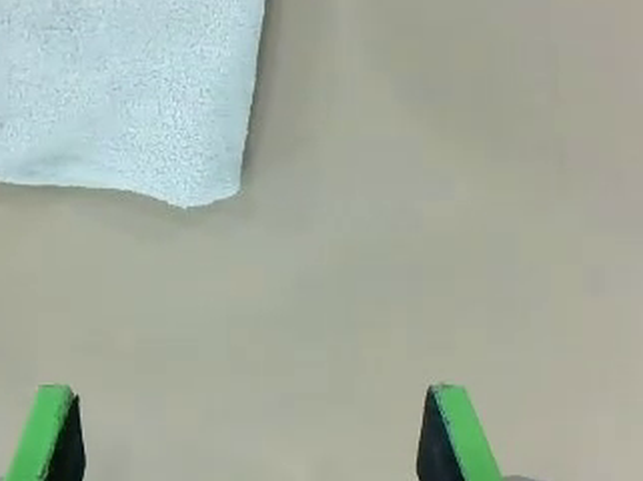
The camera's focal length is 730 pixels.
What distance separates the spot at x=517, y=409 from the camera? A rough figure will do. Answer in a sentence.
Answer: Relative to the camera, the spot at x=517, y=409 sits at a depth of 39 cm.
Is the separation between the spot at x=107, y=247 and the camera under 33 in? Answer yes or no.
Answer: Yes.
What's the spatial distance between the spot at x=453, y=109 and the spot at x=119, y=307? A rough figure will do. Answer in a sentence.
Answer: The distance from the spot at x=453, y=109 to the spot at x=119, y=307 is 20 cm.
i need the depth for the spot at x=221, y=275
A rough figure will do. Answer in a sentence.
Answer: From where the picture was taken, the spot at x=221, y=275 is about 37 cm away.
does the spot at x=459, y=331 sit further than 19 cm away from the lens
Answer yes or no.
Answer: Yes.
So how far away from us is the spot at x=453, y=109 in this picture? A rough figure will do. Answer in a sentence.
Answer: Relative to the camera, the spot at x=453, y=109 sits at a depth of 34 cm.
